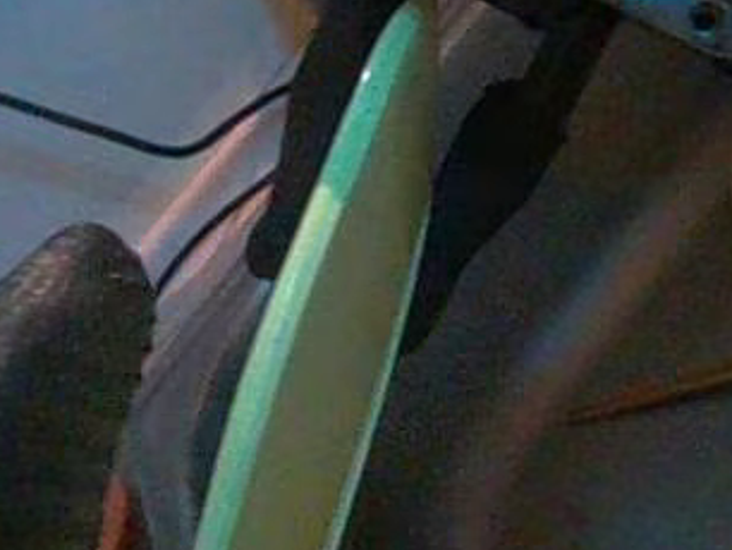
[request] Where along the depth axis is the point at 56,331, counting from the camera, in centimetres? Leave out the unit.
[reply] 8.1
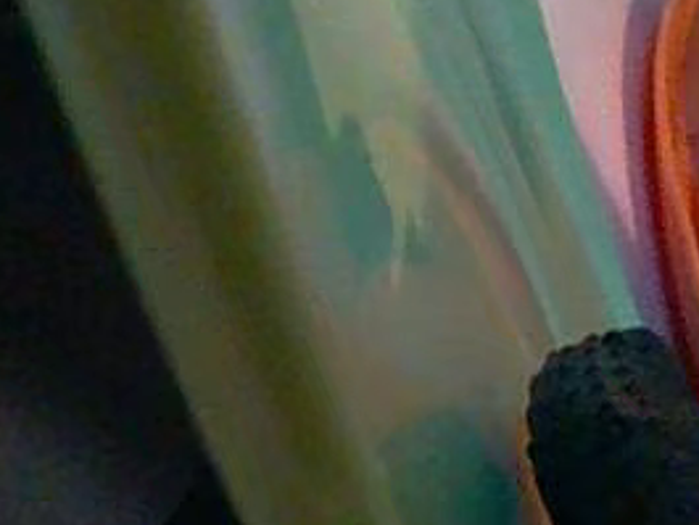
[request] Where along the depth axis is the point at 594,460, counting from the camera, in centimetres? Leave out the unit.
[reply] 7.7
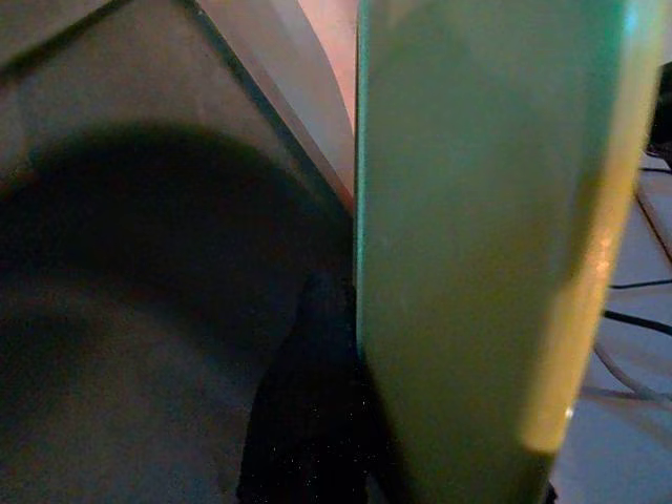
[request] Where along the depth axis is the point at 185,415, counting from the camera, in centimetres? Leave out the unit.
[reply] 33.3
